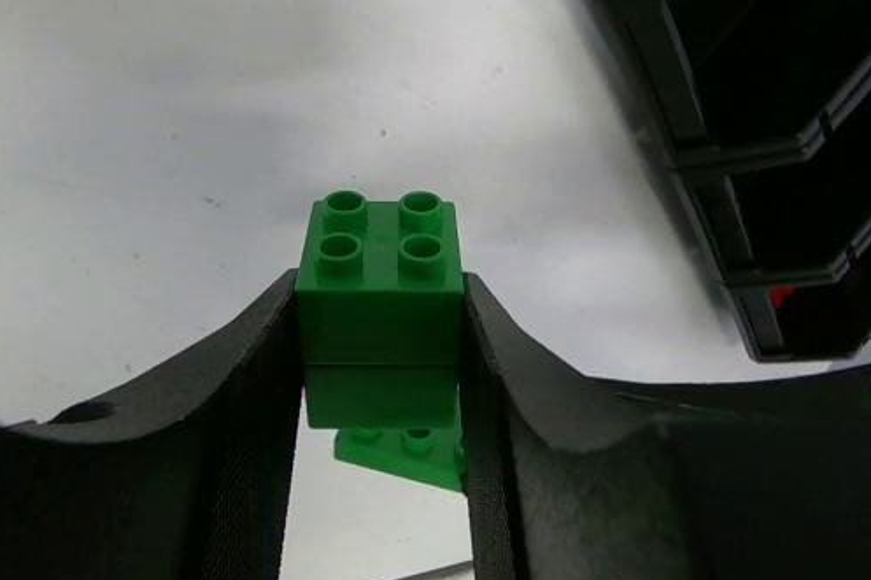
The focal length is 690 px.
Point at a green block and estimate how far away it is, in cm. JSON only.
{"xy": [379, 284], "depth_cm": 12.7}
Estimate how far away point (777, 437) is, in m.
0.034
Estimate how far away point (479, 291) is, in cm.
13.1
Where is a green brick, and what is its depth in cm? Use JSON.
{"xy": [347, 396], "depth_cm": 13.8}
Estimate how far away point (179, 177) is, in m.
0.257
